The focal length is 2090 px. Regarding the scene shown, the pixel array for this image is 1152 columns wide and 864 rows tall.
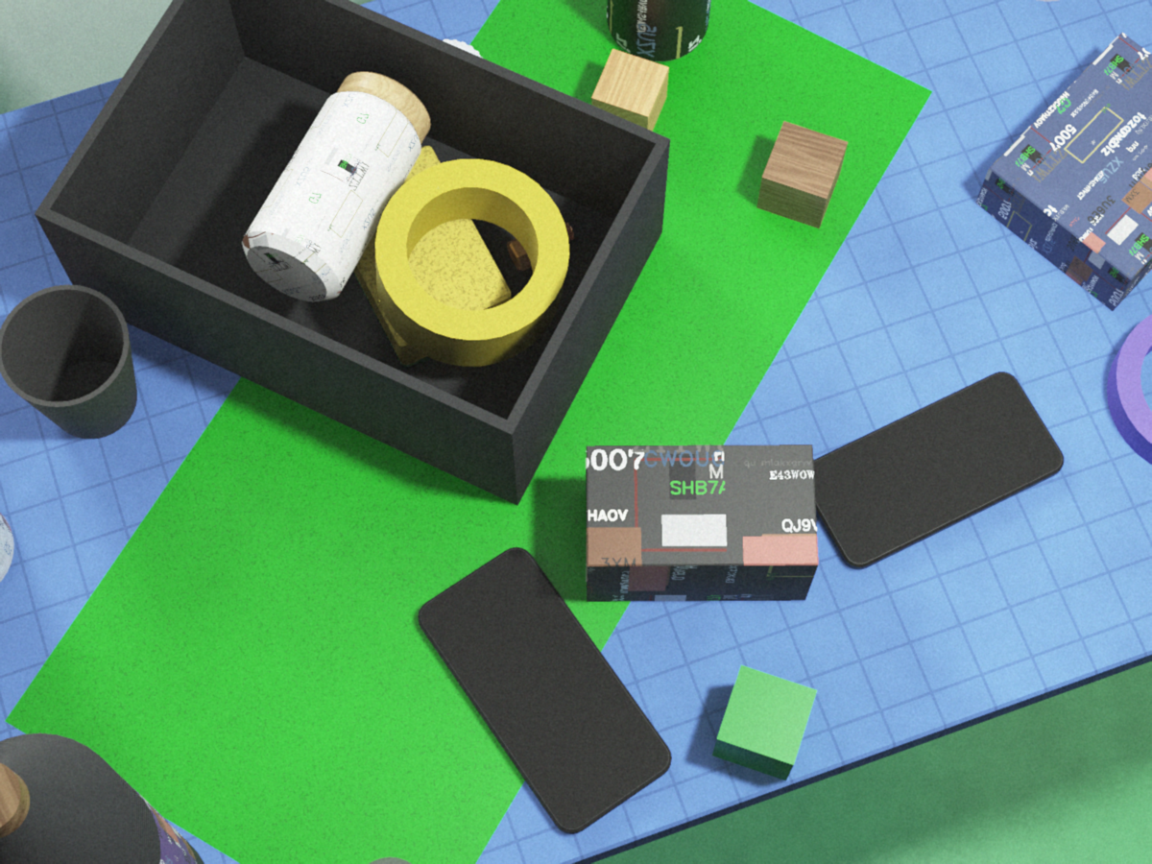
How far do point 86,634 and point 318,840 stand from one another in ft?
0.600

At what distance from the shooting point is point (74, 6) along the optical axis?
5.357 ft

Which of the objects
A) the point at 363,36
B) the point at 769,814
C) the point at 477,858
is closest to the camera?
the point at 477,858

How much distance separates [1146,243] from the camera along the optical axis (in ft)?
4.087

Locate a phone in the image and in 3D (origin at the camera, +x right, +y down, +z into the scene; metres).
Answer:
[544,690], at (-0.018, 0.147, 1.189)

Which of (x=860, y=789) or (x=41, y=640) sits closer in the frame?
(x=41, y=640)

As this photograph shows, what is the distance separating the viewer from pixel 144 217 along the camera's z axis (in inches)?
51.22

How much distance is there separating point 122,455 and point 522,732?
0.295 meters

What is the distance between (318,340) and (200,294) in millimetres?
74

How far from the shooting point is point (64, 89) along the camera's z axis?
1.731 metres

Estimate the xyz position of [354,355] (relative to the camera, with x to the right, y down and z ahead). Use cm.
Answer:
(-12.1, -4.2, 114.1)

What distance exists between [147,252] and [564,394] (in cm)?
28.2

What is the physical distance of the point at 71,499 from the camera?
1.239 meters

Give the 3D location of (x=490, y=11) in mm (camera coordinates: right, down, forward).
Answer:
(-56, -273, 1357)

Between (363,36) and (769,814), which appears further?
(769,814)

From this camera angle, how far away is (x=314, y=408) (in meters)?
1.254

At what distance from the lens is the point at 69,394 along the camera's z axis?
125.9 cm

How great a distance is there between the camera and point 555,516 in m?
1.235
